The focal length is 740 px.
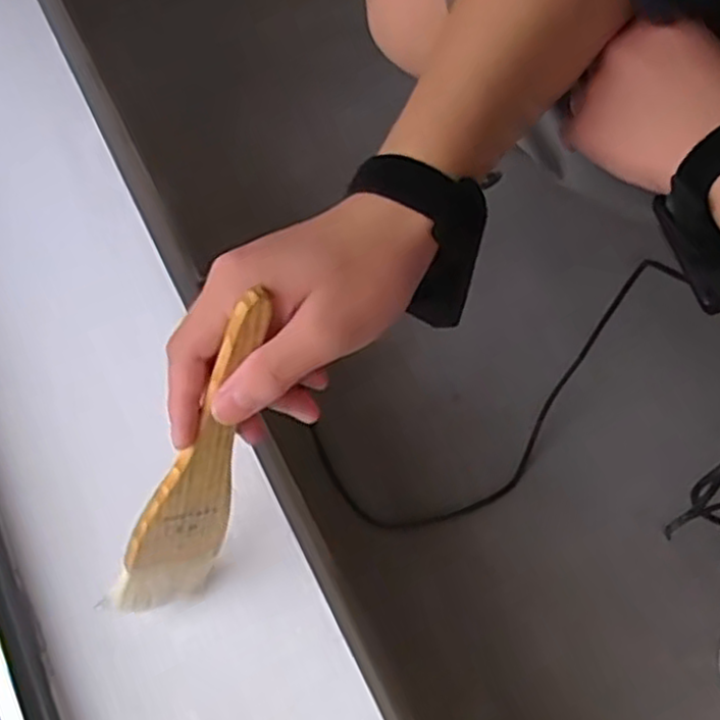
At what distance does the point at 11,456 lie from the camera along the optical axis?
2.502ft

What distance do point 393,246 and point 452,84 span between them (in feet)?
0.308

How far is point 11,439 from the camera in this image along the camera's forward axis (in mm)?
766

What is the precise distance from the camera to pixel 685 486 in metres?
0.651

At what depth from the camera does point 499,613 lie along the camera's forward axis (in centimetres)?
64.6

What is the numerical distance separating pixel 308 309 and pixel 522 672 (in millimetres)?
448

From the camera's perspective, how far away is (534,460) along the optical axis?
0.689 metres

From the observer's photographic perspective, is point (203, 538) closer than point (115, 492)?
Yes

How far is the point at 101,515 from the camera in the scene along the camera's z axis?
795mm

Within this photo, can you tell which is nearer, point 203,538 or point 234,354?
point 234,354

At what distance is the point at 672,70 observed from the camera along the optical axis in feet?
1.139

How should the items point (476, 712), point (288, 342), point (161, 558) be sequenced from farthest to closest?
point (476, 712)
point (161, 558)
point (288, 342)

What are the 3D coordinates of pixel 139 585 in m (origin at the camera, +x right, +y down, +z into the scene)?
(-0.112, 0.115, 0.391)

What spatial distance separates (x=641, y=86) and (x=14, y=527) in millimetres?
691

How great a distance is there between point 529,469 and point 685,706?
8.82 inches

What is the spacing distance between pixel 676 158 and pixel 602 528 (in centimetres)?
40.3

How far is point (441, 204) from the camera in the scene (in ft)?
1.095

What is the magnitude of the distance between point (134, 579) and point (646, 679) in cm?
44.1

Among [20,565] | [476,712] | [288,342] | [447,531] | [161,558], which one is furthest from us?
[20,565]

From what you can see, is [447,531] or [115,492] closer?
[447,531]

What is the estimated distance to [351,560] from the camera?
2.188 ft

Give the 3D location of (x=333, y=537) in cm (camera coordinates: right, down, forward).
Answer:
(-2.3, 15.9, 67.3)

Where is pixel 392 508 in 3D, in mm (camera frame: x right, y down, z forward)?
(30, 136, 688)
